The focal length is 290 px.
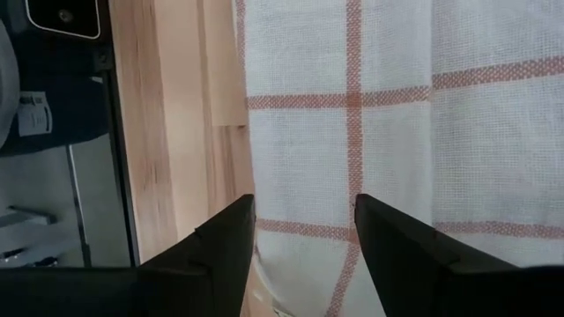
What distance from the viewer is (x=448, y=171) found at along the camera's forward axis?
0.13 metres

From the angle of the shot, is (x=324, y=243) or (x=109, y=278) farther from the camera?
(x=324, y=243)

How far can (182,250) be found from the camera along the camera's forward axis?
0.06 metres

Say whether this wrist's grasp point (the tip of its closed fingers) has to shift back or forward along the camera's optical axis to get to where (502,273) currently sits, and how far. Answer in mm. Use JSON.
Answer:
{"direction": "back", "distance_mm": 65}

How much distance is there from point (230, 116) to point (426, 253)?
141mm

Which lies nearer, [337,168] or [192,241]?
[192,241]

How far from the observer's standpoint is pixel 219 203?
0.19 metres

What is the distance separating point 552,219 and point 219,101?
0.17 meters

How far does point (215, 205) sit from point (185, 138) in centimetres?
5.2

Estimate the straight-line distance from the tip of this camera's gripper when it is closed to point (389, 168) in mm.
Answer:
53

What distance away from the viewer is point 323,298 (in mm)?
160

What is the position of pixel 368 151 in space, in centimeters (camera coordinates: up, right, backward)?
(0.5, 4.3, -14.0)

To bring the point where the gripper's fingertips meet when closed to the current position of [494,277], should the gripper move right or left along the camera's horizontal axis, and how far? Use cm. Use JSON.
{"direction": "right", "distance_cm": 2.4}

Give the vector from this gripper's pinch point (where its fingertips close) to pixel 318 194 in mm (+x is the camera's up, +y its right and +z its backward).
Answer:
(1, 9, -42)

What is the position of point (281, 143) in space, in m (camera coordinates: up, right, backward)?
(0.009, 0.000, -0.154)

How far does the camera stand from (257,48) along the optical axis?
0.15 metres

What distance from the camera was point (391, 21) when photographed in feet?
0.42

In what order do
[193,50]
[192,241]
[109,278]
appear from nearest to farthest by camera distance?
[109,278] < [192,241] < [193,50]

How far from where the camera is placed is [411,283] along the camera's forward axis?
0.226 feet

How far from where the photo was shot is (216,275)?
61 mm

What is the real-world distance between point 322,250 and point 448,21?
124mm

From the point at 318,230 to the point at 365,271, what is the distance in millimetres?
31

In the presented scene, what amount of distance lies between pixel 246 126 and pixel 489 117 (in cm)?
12.3

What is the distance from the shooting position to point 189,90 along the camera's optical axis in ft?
0.63

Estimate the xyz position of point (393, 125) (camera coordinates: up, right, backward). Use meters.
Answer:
(0.016, 0.053, -0.134)

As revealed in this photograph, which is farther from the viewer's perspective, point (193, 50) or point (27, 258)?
point (27, 258)

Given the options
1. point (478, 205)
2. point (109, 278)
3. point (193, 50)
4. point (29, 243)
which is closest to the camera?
point (109, 278)
